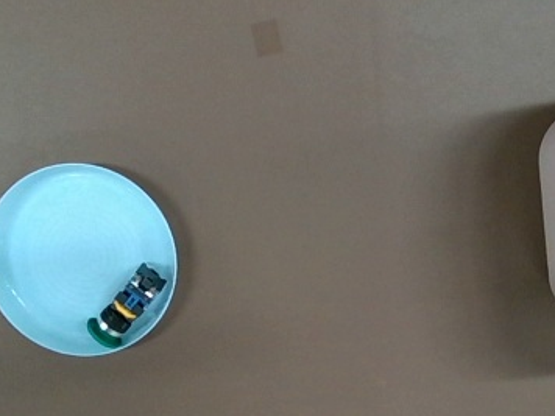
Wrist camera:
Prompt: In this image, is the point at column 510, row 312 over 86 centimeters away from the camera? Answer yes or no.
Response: no

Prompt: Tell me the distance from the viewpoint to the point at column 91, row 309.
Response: 58.3 centimeters

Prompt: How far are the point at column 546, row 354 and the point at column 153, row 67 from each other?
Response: 45.8 centimeters

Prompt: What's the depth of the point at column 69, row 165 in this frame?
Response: 55.0 centimeters

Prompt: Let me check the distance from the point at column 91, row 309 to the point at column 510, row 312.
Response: 40.2 centimeters

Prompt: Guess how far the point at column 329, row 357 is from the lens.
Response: 58.3 centimeters

